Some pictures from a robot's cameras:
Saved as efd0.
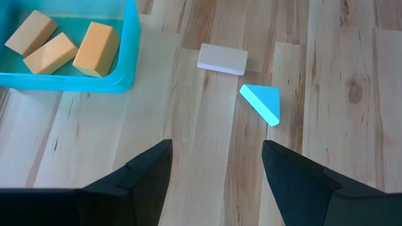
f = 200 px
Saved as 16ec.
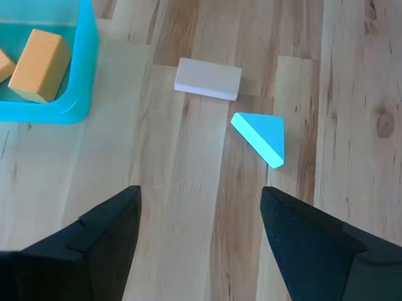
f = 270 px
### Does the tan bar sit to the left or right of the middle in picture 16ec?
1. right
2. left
2.

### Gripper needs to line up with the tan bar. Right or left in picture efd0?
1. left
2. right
1.

